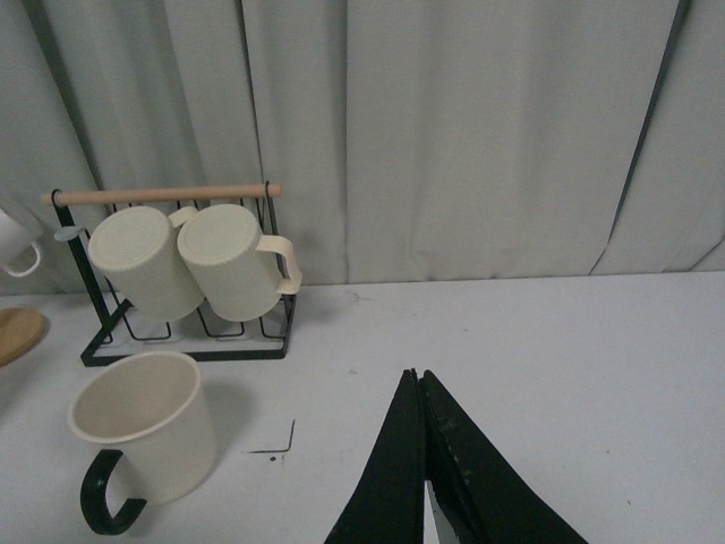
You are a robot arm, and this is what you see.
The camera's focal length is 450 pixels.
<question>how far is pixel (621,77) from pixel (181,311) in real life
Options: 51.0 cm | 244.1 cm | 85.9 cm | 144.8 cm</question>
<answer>51.0 cm</answer>
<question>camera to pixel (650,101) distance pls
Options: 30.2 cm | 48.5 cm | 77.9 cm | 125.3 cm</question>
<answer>48.5 cm</answer>
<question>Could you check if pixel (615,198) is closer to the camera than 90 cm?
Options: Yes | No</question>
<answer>Yes</answer>
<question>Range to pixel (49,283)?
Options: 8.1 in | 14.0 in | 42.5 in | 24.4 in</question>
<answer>24.4 in</answer>
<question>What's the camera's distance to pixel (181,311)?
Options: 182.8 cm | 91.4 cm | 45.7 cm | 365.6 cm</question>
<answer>45.7 cm</answer>
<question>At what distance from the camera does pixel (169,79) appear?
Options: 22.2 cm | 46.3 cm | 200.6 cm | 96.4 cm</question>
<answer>46.3 cm</answer>
